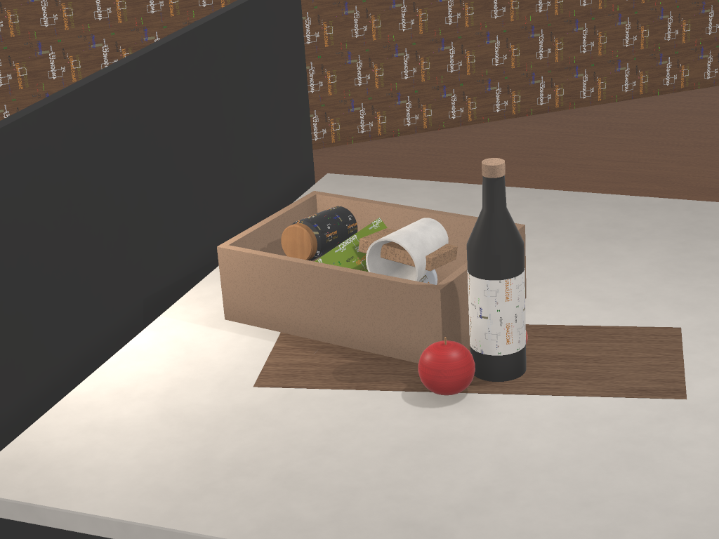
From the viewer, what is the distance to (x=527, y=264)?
225.4 cm

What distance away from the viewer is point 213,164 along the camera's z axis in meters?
2.349

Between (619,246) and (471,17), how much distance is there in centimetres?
298.6

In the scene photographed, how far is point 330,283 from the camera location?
199.1cm

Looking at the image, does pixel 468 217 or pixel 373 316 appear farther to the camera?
pixel 468 217

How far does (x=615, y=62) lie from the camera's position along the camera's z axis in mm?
5401

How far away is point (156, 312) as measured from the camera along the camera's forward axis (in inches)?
87.23

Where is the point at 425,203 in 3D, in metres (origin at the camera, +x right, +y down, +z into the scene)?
(0.120, -0.119, 2.538)

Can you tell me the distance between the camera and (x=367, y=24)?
16.527ft

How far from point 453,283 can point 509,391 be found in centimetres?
16.9

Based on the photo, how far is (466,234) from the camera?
2138 mm

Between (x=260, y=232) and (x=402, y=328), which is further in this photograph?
(x=260, y=232)

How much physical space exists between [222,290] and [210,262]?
268 millimetres

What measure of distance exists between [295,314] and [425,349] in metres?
0.263

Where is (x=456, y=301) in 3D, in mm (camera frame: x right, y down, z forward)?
(133, 44, 1937)

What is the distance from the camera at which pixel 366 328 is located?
198.6cm

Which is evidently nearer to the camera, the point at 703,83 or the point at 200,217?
the point at 200,217
